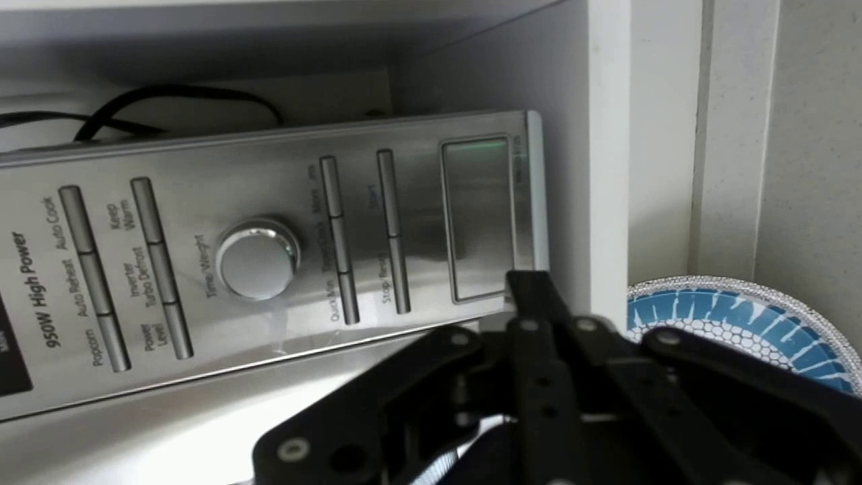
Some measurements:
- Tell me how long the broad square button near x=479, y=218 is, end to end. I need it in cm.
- That's around 6.6 centimetres.
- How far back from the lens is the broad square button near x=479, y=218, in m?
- 0.207 metres, roughly.
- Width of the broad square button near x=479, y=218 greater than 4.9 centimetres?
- No.
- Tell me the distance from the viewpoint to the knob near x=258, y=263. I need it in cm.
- About 17.0 centimetres from the camera.
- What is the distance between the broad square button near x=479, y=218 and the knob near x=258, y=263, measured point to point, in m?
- Around 0.089 metres, point to point.
